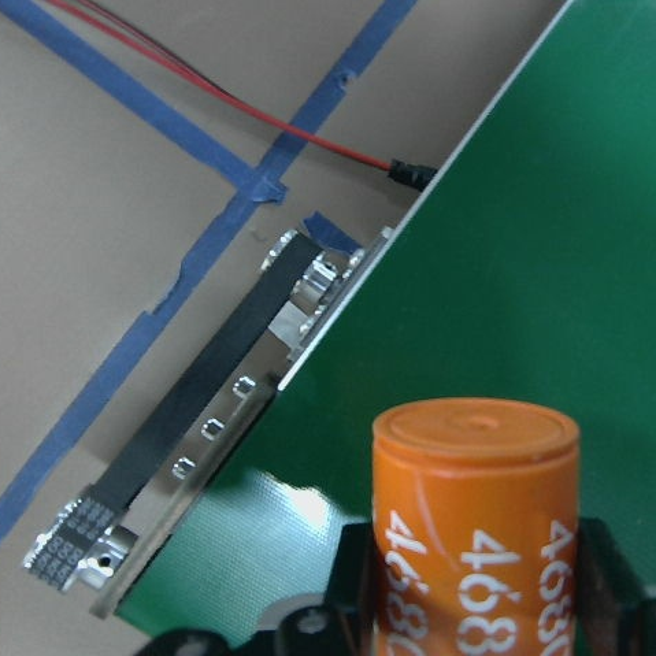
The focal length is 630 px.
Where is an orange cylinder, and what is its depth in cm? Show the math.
Location: (474, 474)
Edges: (374, 527), (575, 527)
Size in the image = 575 - 374 = 201 px
Real size ≈ 4.5 cm
Distance from the camera = focal length · real size / size in the image = 630 · 4.5 / 201 = 14.1 cm
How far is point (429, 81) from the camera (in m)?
0.248
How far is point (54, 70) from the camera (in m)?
0.227
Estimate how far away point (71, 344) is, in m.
0.233
